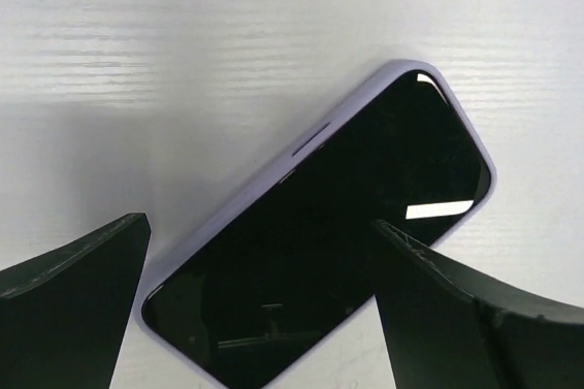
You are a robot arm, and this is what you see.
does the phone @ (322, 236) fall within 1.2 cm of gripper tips no
